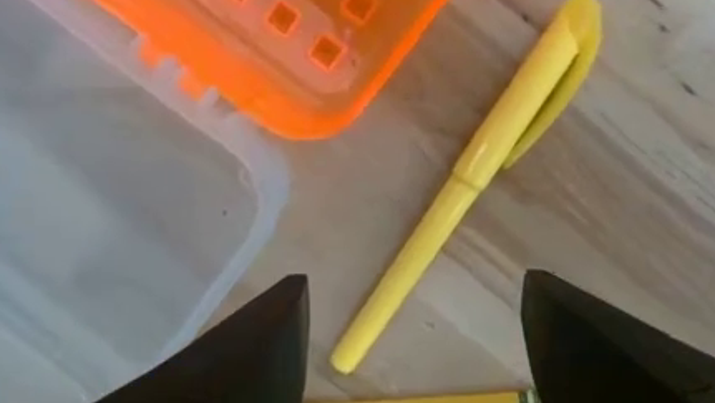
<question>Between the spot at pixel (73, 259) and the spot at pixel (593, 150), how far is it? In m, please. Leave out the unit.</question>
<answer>0.180</answer>
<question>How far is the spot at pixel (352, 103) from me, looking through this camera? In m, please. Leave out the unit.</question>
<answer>0.158</answer>
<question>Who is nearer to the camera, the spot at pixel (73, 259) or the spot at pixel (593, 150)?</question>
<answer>spot at pixel (593, 150)</answer>
